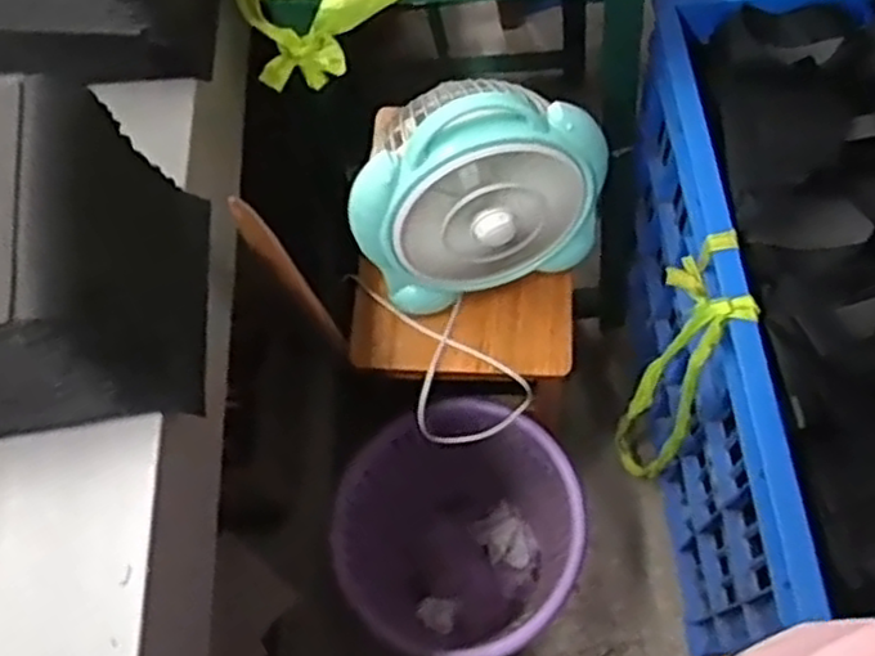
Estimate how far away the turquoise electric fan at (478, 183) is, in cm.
83.9
